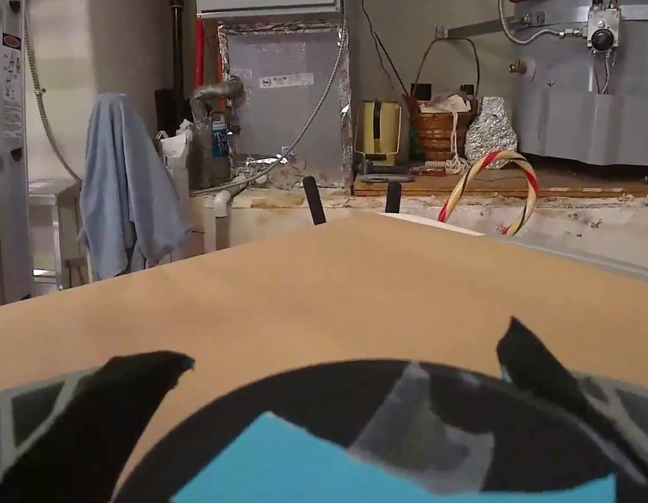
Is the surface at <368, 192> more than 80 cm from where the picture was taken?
Yes
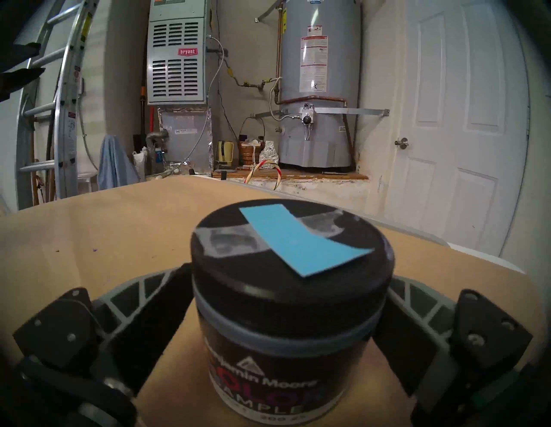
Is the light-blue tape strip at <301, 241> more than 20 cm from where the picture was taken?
No
